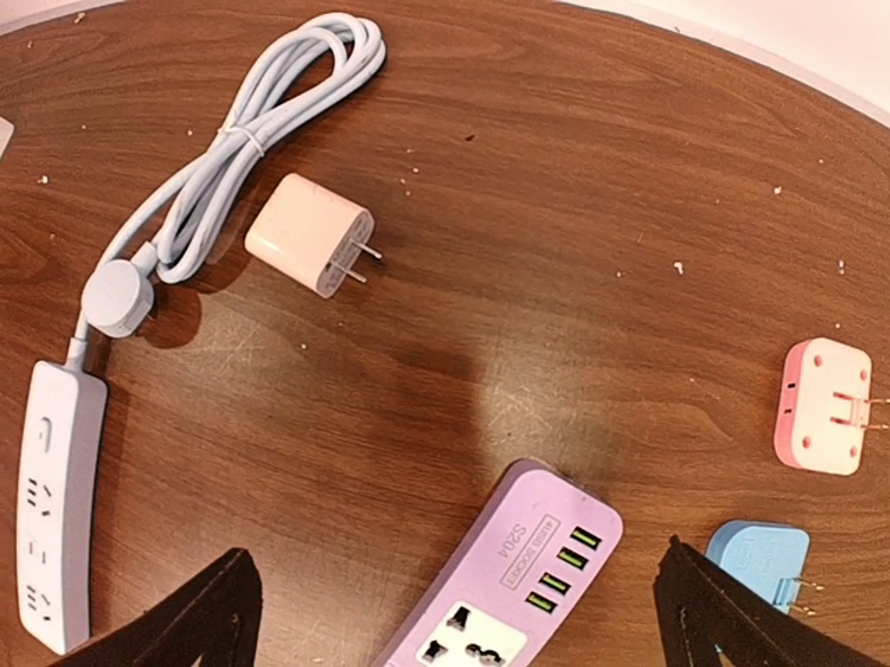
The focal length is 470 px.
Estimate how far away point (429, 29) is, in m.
0.238
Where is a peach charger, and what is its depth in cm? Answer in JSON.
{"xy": [312, 232], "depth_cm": 19.1}
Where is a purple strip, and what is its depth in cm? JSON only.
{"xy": [518, 575], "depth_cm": 16.2}
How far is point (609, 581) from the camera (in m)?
0.187
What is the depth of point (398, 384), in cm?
20.7
